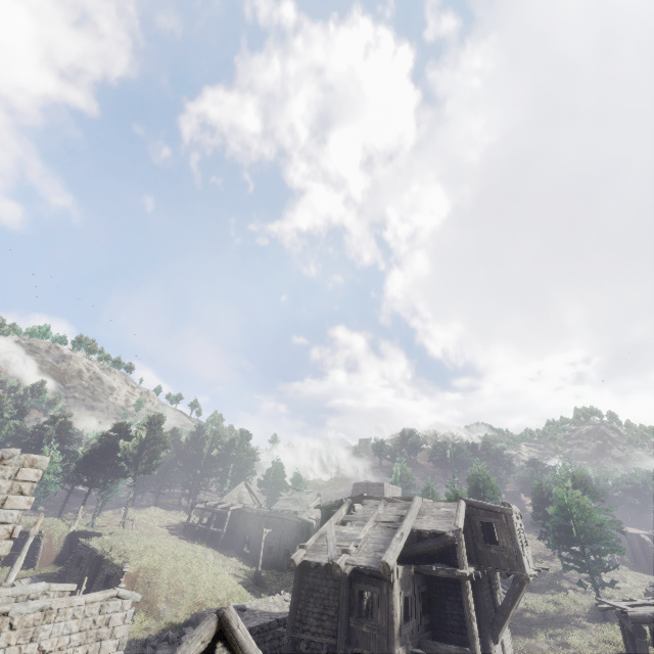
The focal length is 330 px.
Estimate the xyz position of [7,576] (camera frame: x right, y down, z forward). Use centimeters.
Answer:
(-2403, 1880, 2461)

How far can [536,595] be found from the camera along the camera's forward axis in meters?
30.2

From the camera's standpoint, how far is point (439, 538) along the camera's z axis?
15.9m

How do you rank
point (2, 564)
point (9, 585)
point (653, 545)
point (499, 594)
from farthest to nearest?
1. point (653, 545)
2. point (2, 564)
3. point (9, 585)
4. point (499, 594)

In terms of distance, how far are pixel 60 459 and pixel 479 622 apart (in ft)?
184

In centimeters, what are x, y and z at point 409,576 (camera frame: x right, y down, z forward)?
(387, 1177, 1540)

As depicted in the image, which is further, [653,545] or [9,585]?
[653,545]

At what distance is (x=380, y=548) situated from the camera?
15.4 metres

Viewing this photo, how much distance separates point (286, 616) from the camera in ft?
72.6

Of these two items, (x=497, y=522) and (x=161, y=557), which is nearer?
(x=497, y=522)

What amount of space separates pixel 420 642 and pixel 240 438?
5756 centimetres

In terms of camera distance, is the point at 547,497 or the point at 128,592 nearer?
the point at 128,592

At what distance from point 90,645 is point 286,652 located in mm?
7892

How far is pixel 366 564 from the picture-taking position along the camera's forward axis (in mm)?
14336

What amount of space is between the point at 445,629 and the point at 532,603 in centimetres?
1792

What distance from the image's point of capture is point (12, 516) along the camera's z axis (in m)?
10.8

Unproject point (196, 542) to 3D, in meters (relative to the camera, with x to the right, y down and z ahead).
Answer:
(-16.39, 27.05, 41.12)

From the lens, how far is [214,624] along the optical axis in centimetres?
793

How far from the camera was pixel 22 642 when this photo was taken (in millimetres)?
11188

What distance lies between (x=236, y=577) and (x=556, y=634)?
27208mm

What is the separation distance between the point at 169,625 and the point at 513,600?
2091 cm

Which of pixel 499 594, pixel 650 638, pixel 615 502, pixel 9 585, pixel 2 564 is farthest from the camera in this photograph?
pixel 615 502

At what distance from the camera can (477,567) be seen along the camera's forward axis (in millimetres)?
16141
